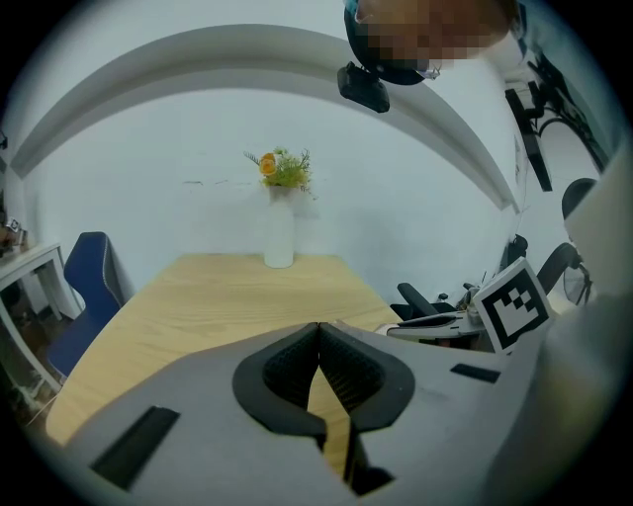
Prompt: Of the two, the spot at (345, 254) and the spot at (405, 308), which is closest to the camera? Reply in plain English.
Response: The spot at (345, 254) is nearer.

Prompt: Where along the depth axis is the spot at (356, 126), counting from the camera? Round it. Reply in plain English.
Response: Close to 48 cm.

Prompt: Quick one: depth of the spot at (273, 250)? Round it. Reply in plain English.
Response: Somewhere near 45 cm.

Prompt: What's the camera depth reading for the spot at (345, 283)? Round it. Reply in plain English.
Response: The spot at (345, 283) sits about 43 cm away.

Prompt: Of the two, the spot at (390, 279) and the spot at (403, 177), which is closest to the camera? Reply in plain English.
Response: Looks like the spot at (403, 177).

Prompt: I want to know how far the spot at (390, 279) is from the spot at (273, 250). Round it. Reply in plain English.
Response: approx 68 cm

